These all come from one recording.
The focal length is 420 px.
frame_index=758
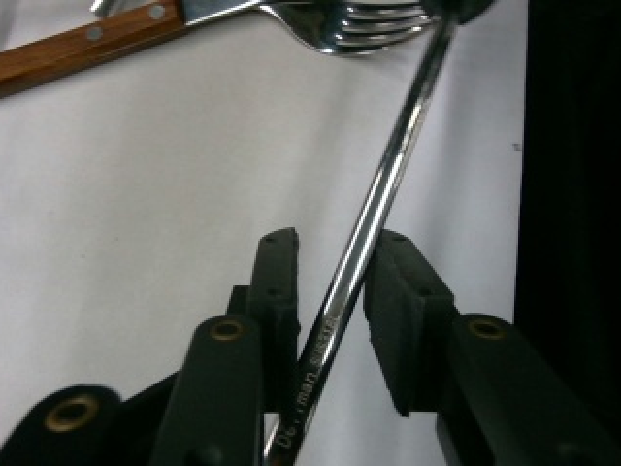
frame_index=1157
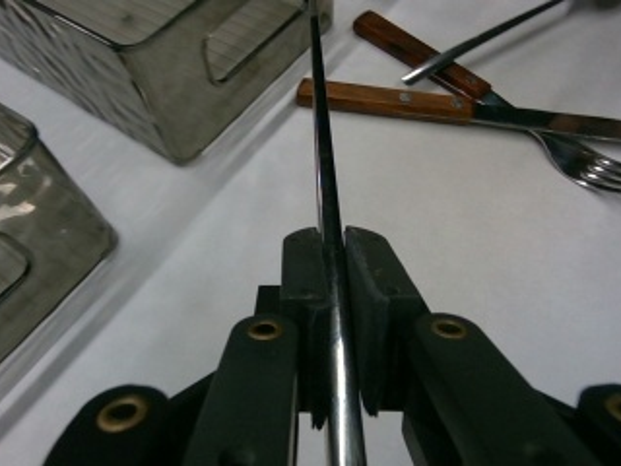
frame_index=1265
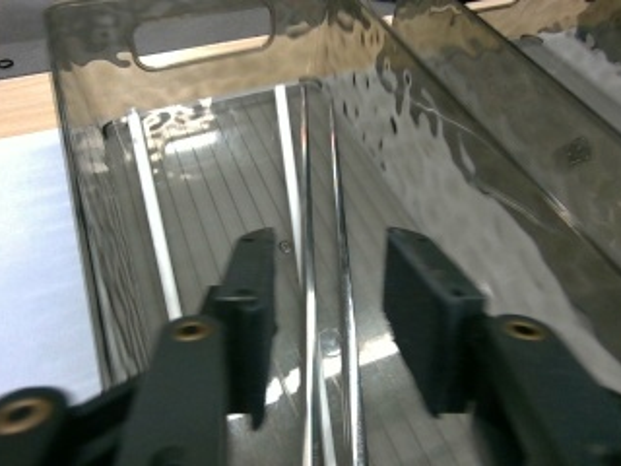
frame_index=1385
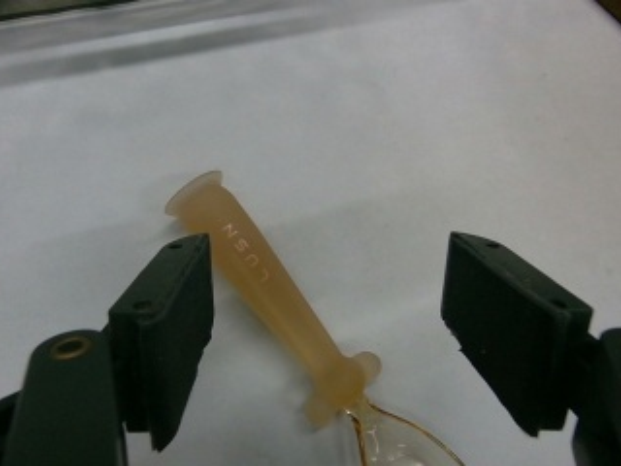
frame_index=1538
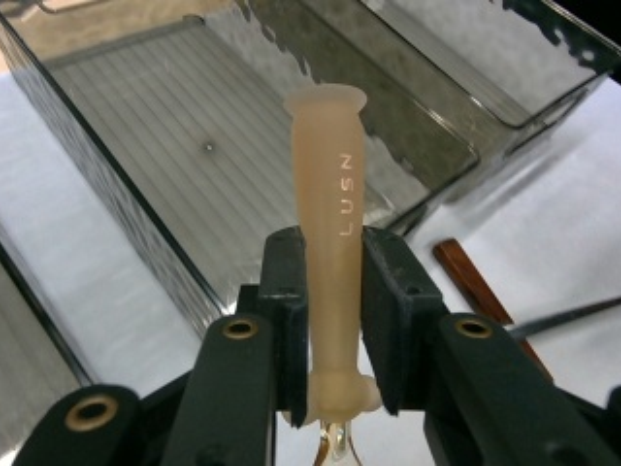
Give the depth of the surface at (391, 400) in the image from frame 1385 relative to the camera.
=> 132 millimetres
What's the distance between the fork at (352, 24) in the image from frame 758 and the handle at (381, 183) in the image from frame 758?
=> 94 millimetres
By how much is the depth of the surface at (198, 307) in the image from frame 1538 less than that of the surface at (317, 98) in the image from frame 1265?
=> 115 millimetres
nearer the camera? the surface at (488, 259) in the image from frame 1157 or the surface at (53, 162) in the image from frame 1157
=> the surface at (53, 162) in the image from frame 1157
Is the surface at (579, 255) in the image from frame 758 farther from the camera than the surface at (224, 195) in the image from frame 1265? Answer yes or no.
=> no
